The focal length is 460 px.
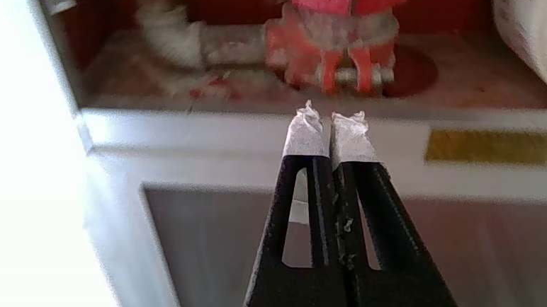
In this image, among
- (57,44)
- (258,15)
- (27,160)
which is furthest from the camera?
(27,160)

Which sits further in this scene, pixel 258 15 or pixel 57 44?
pixel 258 15

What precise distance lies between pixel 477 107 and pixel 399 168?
0.255ft

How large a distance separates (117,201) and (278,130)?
176 millimetres

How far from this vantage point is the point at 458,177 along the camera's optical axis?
35.5cm

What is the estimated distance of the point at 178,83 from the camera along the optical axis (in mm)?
410

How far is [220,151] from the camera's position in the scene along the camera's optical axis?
366 millimetres

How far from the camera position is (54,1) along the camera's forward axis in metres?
0.319

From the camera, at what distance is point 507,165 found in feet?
1.121

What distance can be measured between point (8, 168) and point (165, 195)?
460 mm

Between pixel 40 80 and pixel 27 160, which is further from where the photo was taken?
pixel 27 160

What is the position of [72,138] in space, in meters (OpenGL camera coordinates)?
(-0.161, 0.012, -0.376)

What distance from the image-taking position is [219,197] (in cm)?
40.4

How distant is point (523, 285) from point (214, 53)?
36.2 cm

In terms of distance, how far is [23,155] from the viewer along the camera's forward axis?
28.20 inches

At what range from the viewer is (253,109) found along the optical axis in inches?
13.67

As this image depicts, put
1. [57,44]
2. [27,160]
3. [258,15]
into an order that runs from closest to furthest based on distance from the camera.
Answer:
[57,44] → [258,15] → [27,160]

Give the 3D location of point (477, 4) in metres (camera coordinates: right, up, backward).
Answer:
(0.194, 0.142, -0.428)

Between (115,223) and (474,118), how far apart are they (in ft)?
1.081

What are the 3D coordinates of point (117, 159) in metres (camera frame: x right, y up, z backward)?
(-0.128, -0.005, -0.386)

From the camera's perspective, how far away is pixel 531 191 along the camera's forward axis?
355 mm

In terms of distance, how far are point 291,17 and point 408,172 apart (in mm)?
155

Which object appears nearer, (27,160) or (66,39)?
(66,39)
